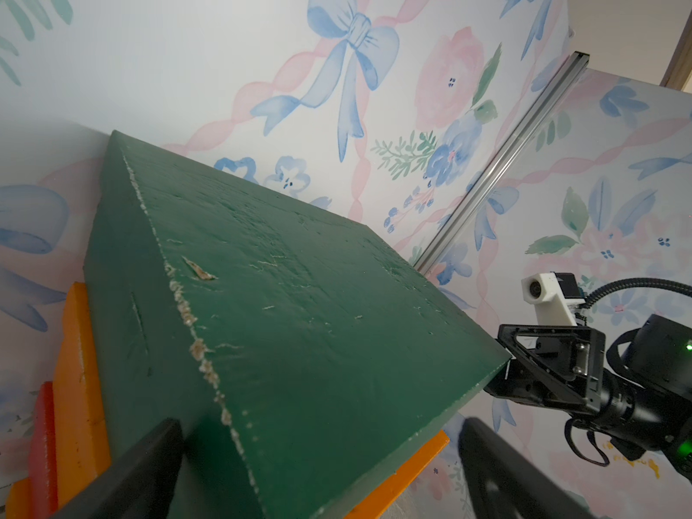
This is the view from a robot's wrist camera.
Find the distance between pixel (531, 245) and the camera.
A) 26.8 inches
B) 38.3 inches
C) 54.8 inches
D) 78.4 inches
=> A) 26.8 inches
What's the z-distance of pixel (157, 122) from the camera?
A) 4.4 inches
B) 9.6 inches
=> B) 9.6 inches
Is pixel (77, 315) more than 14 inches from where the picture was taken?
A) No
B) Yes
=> A) No
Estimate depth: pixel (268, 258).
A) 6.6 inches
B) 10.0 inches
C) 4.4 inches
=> A) 6.6 inches
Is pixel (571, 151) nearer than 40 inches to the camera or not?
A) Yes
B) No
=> A) Yes
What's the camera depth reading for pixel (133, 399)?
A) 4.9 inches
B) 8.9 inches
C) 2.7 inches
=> A) 4.9 inches
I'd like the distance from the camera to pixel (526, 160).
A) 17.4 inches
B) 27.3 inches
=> B) 27.3 inches
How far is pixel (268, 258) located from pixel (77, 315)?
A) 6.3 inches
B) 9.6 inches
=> A) 6.3 inches
